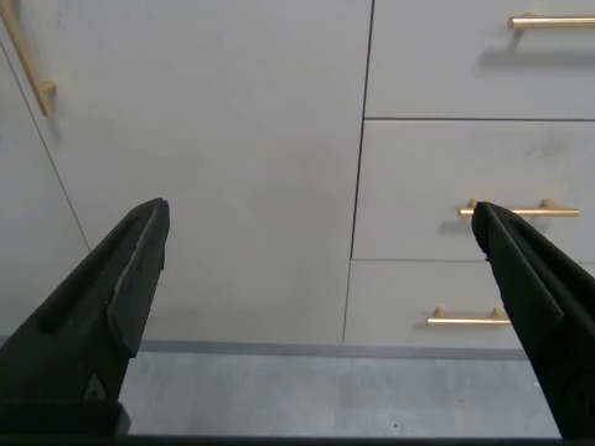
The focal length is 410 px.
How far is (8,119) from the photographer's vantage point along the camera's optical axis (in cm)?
47.5

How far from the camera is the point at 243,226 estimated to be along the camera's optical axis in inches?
21.94

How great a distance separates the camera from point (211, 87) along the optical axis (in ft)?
1.438

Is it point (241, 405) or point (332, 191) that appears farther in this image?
point (241, 405)

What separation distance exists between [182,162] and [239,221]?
0.110 metres

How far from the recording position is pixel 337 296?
637 mm

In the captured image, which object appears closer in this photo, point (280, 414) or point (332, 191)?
point (332, 191)

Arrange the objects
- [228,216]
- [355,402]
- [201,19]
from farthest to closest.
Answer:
1. [355,402]
2. [228,216]
3. [201,19]

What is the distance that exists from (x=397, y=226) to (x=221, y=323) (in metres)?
0.354

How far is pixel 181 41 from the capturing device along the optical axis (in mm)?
409

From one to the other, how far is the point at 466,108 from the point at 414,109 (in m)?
0.057

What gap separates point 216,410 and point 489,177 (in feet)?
2.008

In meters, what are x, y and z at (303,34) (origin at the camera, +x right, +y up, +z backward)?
(0.006, 0.188, -0.400)

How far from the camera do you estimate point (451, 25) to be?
0.392m

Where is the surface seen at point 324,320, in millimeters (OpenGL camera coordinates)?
(45, -162, -674)

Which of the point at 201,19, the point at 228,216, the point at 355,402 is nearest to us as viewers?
the point at 201,19

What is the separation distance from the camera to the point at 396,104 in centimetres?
44.2

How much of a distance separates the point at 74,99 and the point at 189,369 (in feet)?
1.841

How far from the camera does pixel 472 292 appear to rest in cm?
61.9

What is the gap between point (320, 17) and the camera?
0.391 meters

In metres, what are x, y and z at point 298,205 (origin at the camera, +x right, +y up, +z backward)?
(0.001, 0.023, -0.531)

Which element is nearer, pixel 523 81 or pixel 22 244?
pixel 523 81

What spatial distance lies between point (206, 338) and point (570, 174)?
2.022 feet
